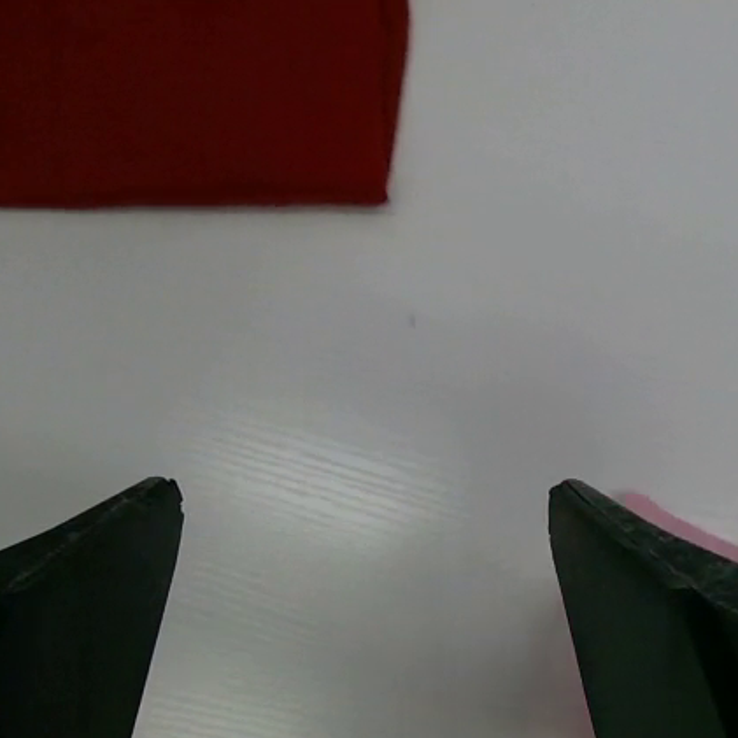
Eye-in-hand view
**Question:** Test item: indicate whether the cloth seen at column 78, row 99 is located left or right of the gripper.
**Answer:** The answer is left.

**Question:** How far does the arm still need to advance before the fingertips are even with the cloth seen at column 78, row 99 in centimeters?
**Answer:** Approximately 26.1 cm.

